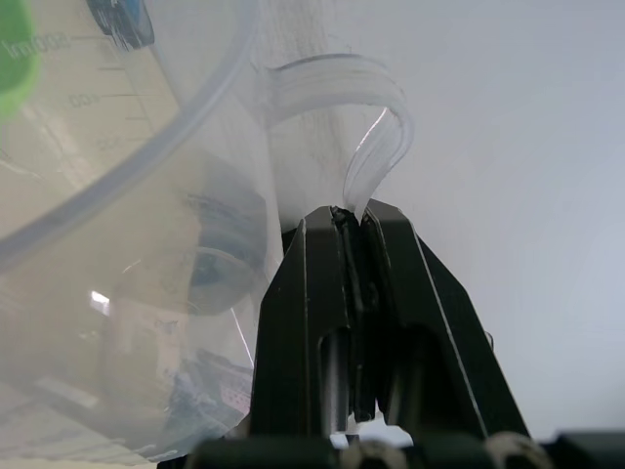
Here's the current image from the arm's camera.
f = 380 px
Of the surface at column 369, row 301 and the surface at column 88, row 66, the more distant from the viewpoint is the surface at column 88, row 66.
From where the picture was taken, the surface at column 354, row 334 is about 0.06 meters away.
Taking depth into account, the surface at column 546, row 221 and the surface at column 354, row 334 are 0.91 meters apart.
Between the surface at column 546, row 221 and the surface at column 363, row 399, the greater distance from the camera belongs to the surface at column 546, row 221.
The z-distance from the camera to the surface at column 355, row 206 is 0.08 meters.
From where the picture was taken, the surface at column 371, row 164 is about 0.08 meters away.
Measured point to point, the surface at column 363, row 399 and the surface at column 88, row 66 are 0.15 meters apart.
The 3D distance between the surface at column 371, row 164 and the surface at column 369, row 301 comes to 0.03 meters.
